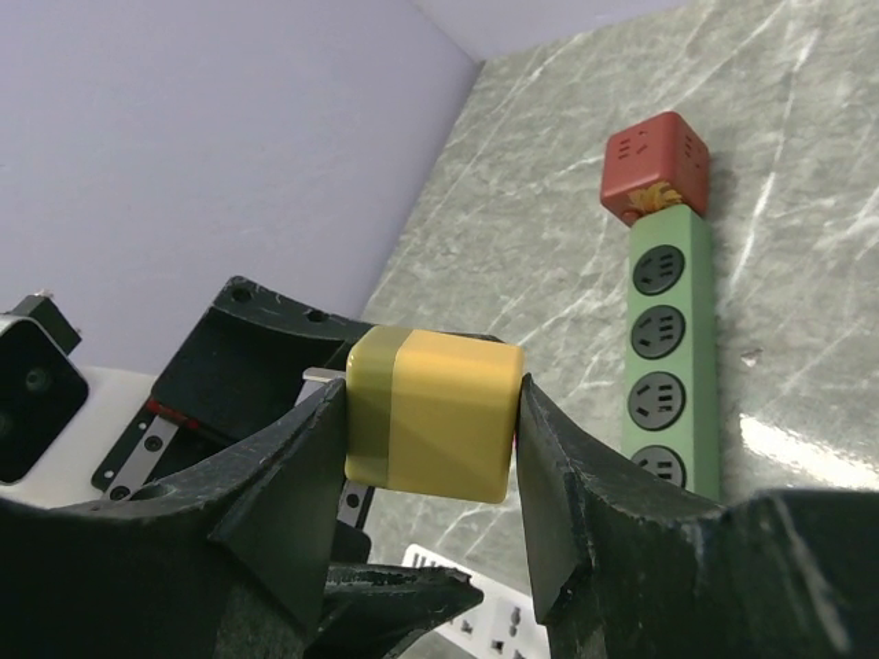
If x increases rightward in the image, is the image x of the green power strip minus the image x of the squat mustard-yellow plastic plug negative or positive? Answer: Positive
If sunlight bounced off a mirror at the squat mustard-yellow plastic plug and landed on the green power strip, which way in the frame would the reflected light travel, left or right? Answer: Right
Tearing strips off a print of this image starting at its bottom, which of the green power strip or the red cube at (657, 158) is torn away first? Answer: The green power strip
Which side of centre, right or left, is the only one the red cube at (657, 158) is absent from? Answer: Left
